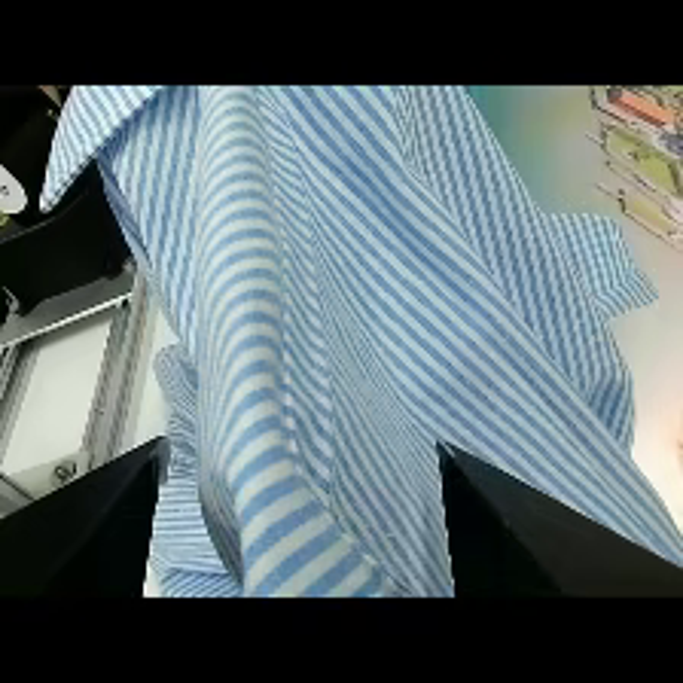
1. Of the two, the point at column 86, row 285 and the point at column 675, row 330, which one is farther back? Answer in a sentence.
Between the point at column 86, row 285 and the point at column 675, row 330, the object deeper in the scene is the point at column 86, row 285.
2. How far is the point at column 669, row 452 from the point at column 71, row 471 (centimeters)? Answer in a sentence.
Taking depth into account, the point at column 669, row 452 and the point at column 71, row 471 are 39.1 cm apart.
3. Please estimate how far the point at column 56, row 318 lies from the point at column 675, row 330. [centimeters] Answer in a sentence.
The straight-line distance between the point at column 56, row 318 and the point at column 675, row 330 is 53.0 cm.
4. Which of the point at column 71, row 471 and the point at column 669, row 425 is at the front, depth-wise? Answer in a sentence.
In this photo, of the point at column 71, row 471 and the point at column 669, row 425, the one closer to the camera is the point at column 669, row 425.
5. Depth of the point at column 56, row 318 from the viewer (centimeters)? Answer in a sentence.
In camera coordinates, the point at column 56, row 318 has a depth of 67.6 cm.
